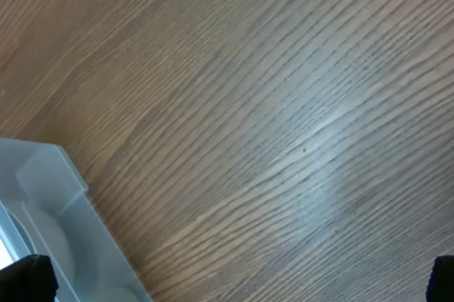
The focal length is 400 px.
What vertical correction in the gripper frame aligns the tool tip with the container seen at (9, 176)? 11.7 centimeters down
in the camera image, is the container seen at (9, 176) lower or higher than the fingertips higher
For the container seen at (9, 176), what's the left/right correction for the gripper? 21.4 centimeters to the left
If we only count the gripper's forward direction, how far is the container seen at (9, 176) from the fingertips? 24.4 centimeters
